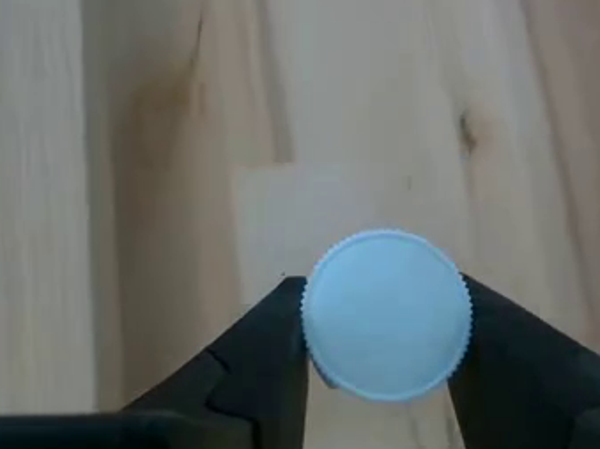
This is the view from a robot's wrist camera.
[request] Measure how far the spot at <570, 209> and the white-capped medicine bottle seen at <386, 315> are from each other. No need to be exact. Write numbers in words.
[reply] Ten centimetres
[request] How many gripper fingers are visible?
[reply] There are two gripper fingers.
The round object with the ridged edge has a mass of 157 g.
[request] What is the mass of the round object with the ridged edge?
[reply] 157 g
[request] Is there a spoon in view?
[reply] No, there isn't.
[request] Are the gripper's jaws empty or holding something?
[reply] Holding something
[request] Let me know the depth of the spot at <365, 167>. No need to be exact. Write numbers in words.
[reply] Seventeen centimetres
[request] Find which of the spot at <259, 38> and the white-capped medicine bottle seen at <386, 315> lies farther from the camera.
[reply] The spot at <259, 38>
